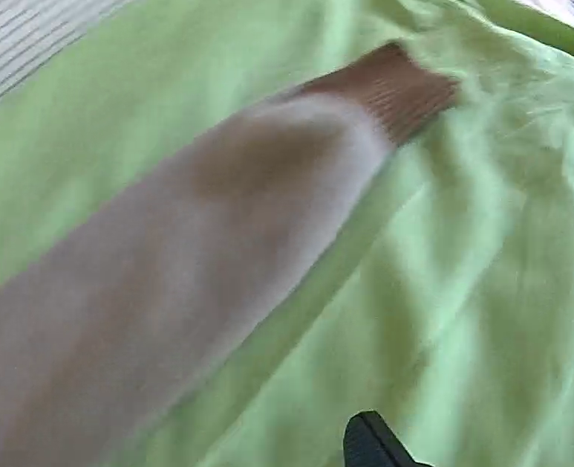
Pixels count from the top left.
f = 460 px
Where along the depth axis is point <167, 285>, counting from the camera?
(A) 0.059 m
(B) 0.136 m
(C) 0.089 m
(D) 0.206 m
(D) 0.206 m
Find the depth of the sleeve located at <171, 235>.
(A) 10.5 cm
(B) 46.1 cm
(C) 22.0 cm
(C) 22.0 cm
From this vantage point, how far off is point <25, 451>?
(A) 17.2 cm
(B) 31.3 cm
(A) 17.2 cm
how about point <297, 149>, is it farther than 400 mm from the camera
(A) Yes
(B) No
(B) No
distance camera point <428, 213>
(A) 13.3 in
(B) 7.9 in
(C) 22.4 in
(B) 7.9 in
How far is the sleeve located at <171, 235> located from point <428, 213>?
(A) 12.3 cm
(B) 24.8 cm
(A) 12.3 cm
